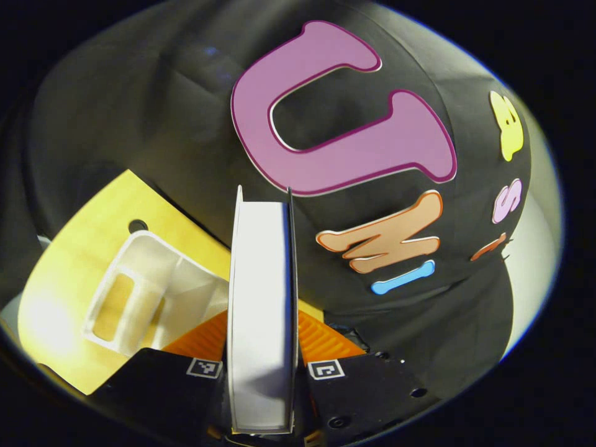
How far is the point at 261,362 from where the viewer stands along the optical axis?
79 millimetres

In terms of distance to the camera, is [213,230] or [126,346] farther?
[213,230]

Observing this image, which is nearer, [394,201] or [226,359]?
[226,359]

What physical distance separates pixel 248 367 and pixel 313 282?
60.6 cm

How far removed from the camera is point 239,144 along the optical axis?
0.312 meters

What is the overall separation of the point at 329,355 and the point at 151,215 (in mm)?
523

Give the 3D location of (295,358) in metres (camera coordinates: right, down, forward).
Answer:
(0.002, 0.074, 0.076)

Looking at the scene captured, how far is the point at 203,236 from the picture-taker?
0.546 m

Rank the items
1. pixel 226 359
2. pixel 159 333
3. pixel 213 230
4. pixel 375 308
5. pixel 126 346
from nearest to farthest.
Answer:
pixel 226 359 < pixel 126 346 < pixel 159 333 < pixel 213 230 < pixel 375 308

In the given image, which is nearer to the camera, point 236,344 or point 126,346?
point 236,344

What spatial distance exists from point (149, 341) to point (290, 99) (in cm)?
57.5

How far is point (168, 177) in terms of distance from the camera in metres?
0.364

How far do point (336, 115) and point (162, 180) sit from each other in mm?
401

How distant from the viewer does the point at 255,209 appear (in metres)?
0.135

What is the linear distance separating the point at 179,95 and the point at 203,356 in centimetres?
38.9

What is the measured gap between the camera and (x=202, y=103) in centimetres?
24.5

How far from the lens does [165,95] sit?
0.709 feet

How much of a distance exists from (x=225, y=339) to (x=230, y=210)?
38.5 centimetres

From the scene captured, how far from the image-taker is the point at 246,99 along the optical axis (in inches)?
9.70

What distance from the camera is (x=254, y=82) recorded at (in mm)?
226

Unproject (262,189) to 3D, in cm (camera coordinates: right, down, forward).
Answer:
(-6.9, -7.9, 38.7)

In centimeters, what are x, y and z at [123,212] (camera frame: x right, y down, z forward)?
(-40.9, -3.2, 33.5)

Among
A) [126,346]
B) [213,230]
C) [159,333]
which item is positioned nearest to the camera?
[126,346]
